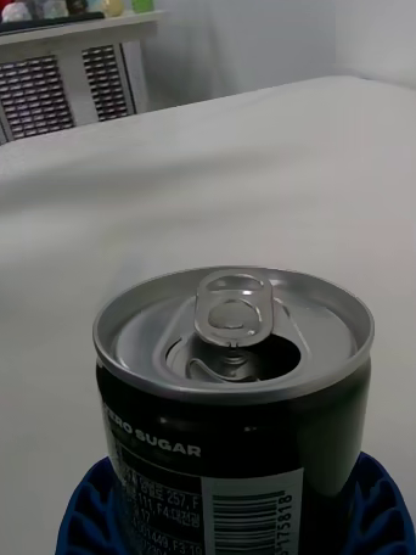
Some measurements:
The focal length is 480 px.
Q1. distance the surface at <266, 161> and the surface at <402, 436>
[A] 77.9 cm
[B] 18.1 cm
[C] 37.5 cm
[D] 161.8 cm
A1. C

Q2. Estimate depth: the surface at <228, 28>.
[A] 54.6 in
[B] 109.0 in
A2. A

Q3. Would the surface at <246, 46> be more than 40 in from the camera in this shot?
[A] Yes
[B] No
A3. A

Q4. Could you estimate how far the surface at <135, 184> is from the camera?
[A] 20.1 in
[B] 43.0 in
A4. A

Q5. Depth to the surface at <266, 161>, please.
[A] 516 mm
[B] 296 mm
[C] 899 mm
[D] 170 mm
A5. A

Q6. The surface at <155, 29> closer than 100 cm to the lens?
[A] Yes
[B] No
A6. B

